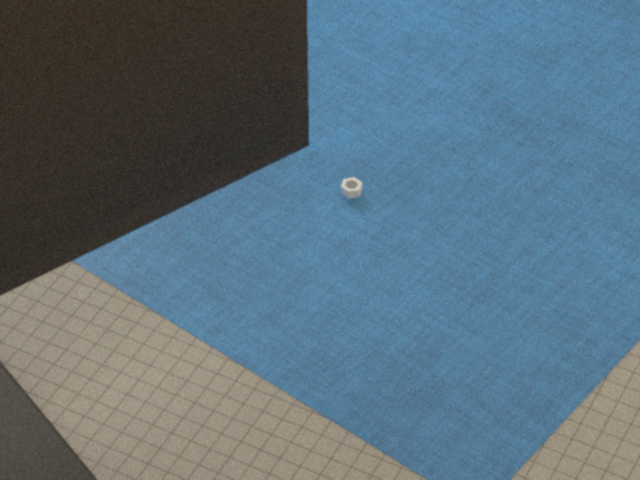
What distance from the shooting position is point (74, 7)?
2.207ft

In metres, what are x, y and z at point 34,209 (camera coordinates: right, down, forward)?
(-0.113, -0.012, 0.721)

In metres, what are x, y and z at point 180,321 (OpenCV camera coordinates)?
(-0.066, 0.039, 0.865)

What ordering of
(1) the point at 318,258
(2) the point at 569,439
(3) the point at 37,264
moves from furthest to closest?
(1) the point at 318,258 → (2) the point at 569,439 → (3) the point at 37,264

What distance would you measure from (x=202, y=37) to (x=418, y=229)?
223 millimetres

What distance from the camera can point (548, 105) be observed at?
0.98m

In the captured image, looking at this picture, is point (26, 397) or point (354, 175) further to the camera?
point (354, 175)

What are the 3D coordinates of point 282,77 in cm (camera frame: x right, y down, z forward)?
(-1.6, -6.9, 76.6)

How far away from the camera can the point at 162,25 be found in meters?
0.71

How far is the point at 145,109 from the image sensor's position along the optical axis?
2.384 ft

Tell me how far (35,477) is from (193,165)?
0.15m

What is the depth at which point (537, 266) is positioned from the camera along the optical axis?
89.0 cm

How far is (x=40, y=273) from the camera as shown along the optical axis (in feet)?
2.44

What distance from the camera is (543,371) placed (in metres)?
0.84

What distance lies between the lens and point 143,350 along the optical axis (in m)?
0.85

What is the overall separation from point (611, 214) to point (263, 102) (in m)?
0.23

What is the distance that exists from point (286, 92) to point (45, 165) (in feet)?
0.38

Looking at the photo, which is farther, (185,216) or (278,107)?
(185,216)

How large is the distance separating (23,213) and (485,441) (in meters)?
0.23

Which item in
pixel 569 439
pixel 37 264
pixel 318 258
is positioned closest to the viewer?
pixel 37 264

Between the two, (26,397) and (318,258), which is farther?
(318,258)

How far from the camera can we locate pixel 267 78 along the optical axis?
0.76 m

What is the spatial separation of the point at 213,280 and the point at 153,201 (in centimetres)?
12.9
